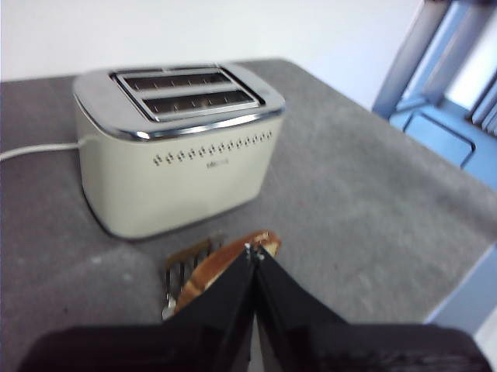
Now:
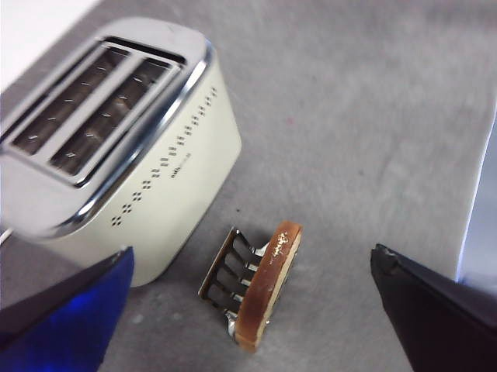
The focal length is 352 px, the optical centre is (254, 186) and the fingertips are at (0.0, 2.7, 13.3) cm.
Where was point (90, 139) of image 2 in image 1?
[172, 107]
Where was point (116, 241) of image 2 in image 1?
[145, 176]
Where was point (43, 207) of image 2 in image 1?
[122, 116]
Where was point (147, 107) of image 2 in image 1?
[224, 111]
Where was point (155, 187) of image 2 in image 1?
[194, 162]
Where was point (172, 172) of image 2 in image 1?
[209, 162]
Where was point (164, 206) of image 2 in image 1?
[187, 182]
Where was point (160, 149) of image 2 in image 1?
[216, 139]
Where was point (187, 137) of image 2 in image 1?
[235, 148]
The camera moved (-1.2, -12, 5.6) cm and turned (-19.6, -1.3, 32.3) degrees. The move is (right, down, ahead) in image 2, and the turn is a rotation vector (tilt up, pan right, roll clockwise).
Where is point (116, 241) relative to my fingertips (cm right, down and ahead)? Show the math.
Same point in image 1: (145, 176)
Lens distortion: small
With the camera's turn undone = (145, 176) rotated by (19.6, 1.3, -32.3) degrees = (127, 119)
Shift in y = 119 - 241 = -122 px
Pixels from centre = 119 - 186 = -67 px
Depth = (focal length * move down - pixels from centre * move ahead) / shift = (352 * (-12) - (-67) * 5.6) / (-122) = (-4224 - (-375.2)) / (-122) = -3848.8 / (-122) = 31.5 cm
Right of the camera = (x - centre x) * depth / focal length = (116 - 254) * 31.5 / 352 = -12.3 cm
Down from the camera = (y - centre y) * depth / focal length = (241 - 186) * 31.5 / 352 = 4.9 cm
Offset = (right, down, depth) - fingertips = (-12.3, 4.9, 31.5) - (0.0, 2.7, 13.3) = (-12.3, 2.2, 18.2) cm
Between the fingers? no
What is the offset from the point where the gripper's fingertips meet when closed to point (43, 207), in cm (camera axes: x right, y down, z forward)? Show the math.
Same point in image 1: (122, 116)
Lens distortion: small
With the camera's turn undone = (122, 116) rotated by (19.6, 1.3, -32.3) degrees = (66, 77)
Shift in y = 77 - 207 = -130 px
Pixels from centre = 77 - 186 = -109 px
Depth = (focal length * move down - pixels from centre * move ahead) / shift = (352 * (-12) - (-109) * 5.6) / (-130) = (-4224 - (-610.4)) / (-130) = -3613.6 / (-130) = 27.8 cm
Right of the camera ~ -16.5 cm
Down from the camera ~ 1.6 cm
Offset = (right, down, depth) - fingertips = (-16.5, 1.6, 27.8) - (0.0, 2.7, 13.3) = (-16.5, -1.1, 14.5) cm
Between the fingers? no
